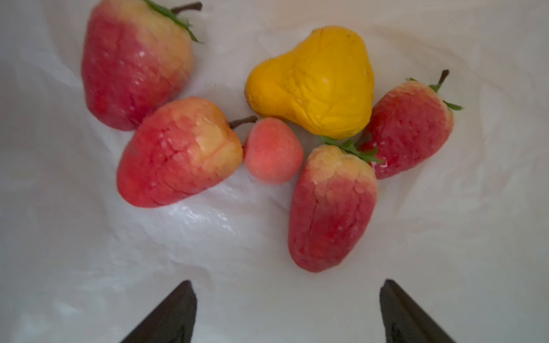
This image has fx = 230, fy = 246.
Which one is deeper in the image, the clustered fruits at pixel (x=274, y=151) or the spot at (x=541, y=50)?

The spot at (x=541, y=50)

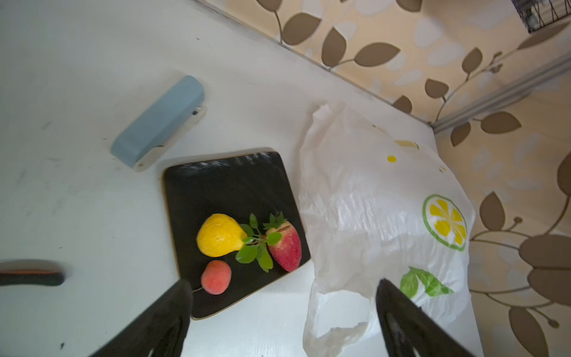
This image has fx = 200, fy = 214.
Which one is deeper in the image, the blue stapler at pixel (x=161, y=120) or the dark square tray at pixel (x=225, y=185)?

The dark square tray

